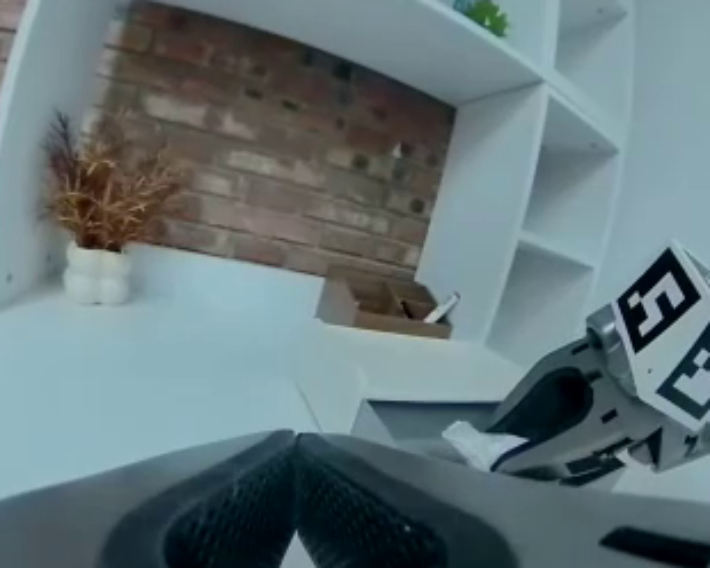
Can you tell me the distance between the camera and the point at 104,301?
404 mm

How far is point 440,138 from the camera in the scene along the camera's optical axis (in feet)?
2.60

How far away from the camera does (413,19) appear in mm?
419

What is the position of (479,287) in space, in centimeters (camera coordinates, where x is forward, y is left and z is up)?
(58.0, -21.0, -0.7)

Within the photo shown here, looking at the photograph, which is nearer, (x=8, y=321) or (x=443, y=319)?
(x=8, y=321)

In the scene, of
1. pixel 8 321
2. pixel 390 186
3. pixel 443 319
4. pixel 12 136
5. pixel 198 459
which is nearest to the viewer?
pixel 198 459

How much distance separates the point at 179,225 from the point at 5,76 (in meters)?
0.40

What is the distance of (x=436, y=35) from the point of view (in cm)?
44.7

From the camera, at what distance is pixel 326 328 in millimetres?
385

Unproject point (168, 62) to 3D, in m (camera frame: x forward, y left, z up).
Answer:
(0.504, 0.331, 0.411)

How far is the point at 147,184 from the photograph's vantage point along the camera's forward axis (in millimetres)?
384

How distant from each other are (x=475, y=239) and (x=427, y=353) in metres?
0.29

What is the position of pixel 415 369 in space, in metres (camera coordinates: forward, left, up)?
(0.343, -0.061, -0.085)

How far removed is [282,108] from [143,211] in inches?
14.25

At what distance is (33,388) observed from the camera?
20.8 centimetres

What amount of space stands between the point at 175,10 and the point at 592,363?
79.5cm

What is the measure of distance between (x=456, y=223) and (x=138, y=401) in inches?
23.24

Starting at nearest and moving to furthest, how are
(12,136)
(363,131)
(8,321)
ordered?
(12,136)
(8,321)
(363,131)

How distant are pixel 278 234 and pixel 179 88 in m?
0.35

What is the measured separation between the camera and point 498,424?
273mm

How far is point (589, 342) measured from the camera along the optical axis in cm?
24.7

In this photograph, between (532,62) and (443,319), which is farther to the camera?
(443,319)
